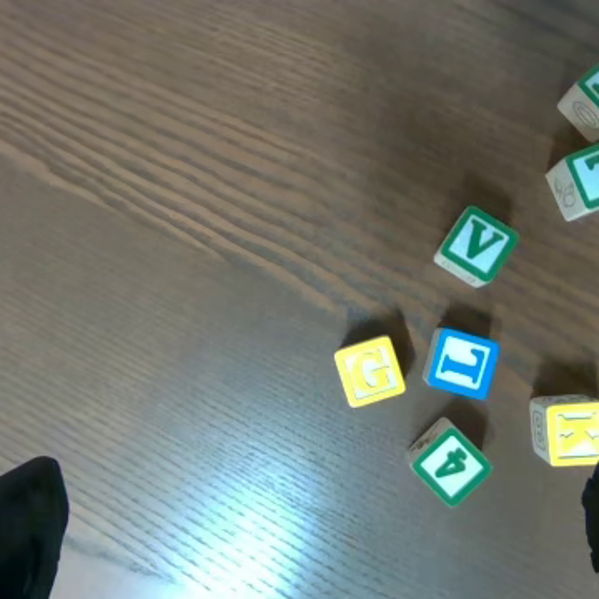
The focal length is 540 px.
Input: If this photo were cut into a left photo and a right photo, which one, right or left, would the blue block at 461,360 mostly fit into?
Output: right
Input: With the photo rotated by two full turns, is the blue block at 461,360 to the right or left of the yellow block at 366,360?
Output: right
